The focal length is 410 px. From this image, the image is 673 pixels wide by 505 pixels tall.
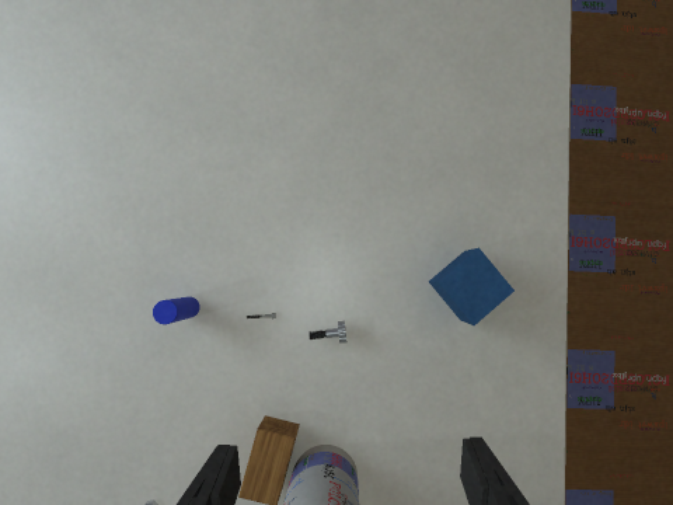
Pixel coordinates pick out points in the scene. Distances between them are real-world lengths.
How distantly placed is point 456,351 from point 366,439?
0.113 meters

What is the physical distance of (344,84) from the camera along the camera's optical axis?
1.268 ft

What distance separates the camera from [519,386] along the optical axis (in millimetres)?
366

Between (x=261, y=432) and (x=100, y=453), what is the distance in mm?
150

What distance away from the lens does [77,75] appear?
39.4 centimetres

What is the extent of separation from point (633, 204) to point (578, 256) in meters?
0.226

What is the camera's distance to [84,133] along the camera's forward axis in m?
0.391

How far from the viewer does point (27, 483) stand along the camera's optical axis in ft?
1.232

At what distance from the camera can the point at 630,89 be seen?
3.751ft

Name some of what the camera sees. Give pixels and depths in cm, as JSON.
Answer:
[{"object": "cylinder", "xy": [175, 310], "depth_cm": 33.0}, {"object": "bolt", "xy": [330, 333], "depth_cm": 36.1}, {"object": "block", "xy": [471, 286], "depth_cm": 33.1}]

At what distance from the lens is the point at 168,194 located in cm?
38.5

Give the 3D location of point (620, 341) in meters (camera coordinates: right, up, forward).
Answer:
(0.807, -0.253, 1.105)

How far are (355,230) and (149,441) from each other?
10.12 inches

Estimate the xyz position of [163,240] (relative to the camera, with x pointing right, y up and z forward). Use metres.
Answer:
(-0.153, 0.011, 0.383)

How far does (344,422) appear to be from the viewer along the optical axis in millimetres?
370
